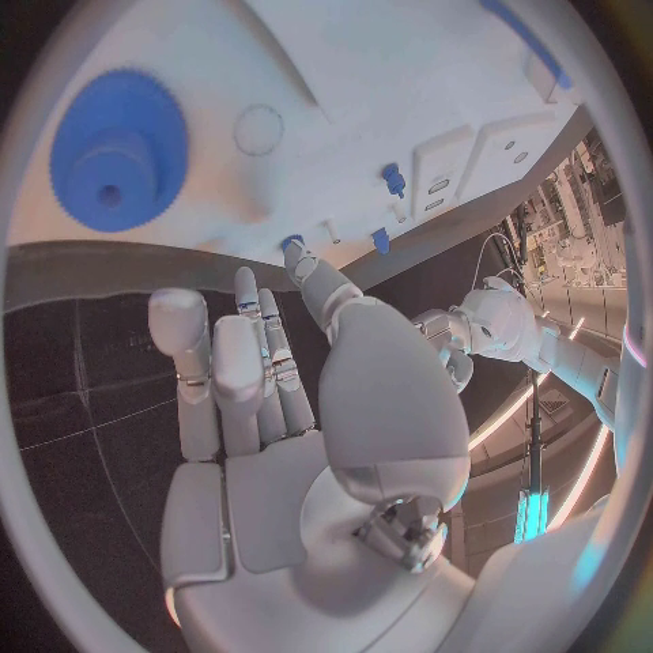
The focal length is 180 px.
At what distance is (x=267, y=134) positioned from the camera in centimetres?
6.6

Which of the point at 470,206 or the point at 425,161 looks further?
the point at 470,206

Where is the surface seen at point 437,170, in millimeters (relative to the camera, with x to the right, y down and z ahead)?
(101, -108, 120)

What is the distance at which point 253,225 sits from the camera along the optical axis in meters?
0.12

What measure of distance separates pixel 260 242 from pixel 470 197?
0.935 feet

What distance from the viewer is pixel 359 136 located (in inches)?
3.30

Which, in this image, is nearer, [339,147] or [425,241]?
[339,147]

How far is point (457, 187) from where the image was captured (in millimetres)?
158

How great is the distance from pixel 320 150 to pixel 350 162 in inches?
1.02

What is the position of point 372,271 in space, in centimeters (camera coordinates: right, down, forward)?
(12.8, -10.9, 44.7)

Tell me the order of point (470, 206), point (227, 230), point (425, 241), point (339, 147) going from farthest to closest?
point (425, 241) > point (470, 206) > point (227, 230) > point (339, 147)

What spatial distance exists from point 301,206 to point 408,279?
62.5 centimetres

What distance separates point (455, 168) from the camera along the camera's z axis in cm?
12.1

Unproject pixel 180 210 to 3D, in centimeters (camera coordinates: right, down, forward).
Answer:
(-8.1, -5.3, 7.9)

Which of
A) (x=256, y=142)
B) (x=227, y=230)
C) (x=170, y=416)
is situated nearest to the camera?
(x=256, y=142)

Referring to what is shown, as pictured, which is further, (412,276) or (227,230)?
(412,276)

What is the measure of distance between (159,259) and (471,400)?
59.33 inches

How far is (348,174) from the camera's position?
11.4cm

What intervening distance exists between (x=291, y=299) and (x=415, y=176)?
0.72 meters

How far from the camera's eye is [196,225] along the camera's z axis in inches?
3.79

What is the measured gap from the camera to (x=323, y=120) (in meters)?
0.07

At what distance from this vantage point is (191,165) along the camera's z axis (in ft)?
0.20

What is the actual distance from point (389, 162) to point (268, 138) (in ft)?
0.30
